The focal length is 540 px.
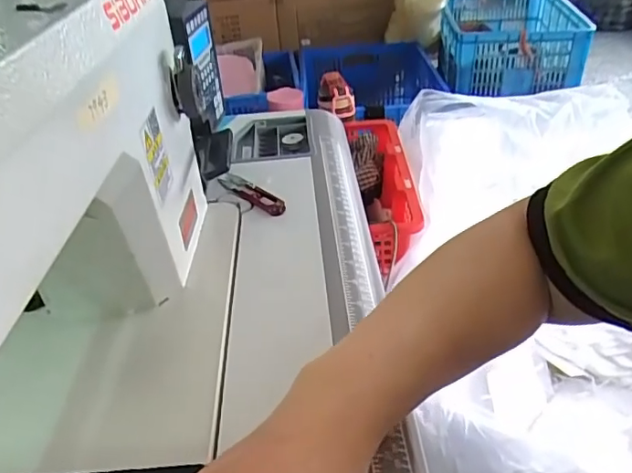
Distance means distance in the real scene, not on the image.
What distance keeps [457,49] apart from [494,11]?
0.44m

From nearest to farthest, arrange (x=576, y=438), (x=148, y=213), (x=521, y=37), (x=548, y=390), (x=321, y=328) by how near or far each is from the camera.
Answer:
(x=148, y=213) < (x=321, y=328) < (x=576, y=438) < (x=548, y=390) < (x=521, y=37)

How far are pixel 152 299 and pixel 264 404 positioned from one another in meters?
0.16

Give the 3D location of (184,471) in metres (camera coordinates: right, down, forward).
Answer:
(-0.070, 0.126, 0.292)

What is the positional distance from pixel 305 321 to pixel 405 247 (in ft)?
0.74

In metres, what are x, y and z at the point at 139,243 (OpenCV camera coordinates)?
(-0.122, 0.005, 0.375)

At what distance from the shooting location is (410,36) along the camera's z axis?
1905mm

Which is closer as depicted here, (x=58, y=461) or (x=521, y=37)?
(x=58, y=461)

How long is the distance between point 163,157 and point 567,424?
0.58 metres

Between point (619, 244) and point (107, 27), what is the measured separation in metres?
0.32

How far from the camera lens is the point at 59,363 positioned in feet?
1.24

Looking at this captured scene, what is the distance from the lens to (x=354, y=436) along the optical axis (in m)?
0.25

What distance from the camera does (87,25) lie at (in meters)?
0.30

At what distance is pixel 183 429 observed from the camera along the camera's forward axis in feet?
1.11

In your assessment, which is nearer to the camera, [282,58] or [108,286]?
[108,286]

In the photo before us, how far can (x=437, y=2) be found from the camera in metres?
1.81

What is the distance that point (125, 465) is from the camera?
29.4cm

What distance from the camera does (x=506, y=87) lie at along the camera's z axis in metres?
1.64

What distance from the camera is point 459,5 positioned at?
2.00 meters

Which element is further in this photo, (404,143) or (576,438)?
(404,143)

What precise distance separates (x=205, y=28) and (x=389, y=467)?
402mm

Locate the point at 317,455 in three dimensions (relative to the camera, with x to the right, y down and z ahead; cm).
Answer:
(0.1, 9.5, 23.5)

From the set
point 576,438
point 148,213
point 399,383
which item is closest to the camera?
point 399,383
